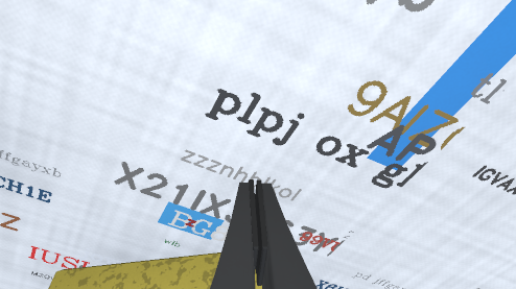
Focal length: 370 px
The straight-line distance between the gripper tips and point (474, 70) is 70 mm.
